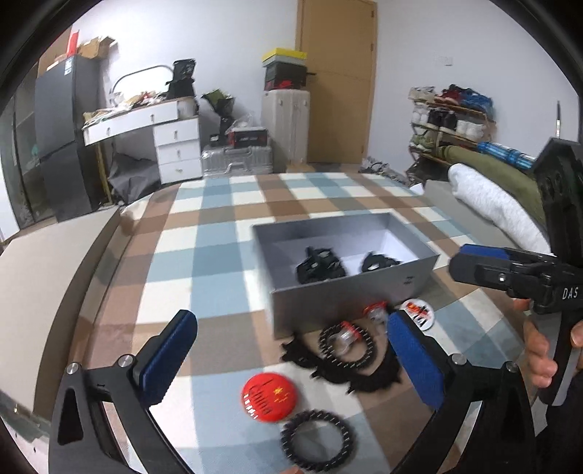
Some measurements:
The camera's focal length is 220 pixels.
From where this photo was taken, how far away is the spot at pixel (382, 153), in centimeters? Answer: 205.5 cm
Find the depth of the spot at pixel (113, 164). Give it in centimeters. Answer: 135.2 cm
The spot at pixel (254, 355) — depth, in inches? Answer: 7.0 in
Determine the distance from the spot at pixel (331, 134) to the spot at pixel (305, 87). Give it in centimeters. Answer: 56.7 cm
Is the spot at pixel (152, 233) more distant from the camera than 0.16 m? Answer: Yes
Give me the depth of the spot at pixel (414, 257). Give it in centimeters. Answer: 23.9 cm
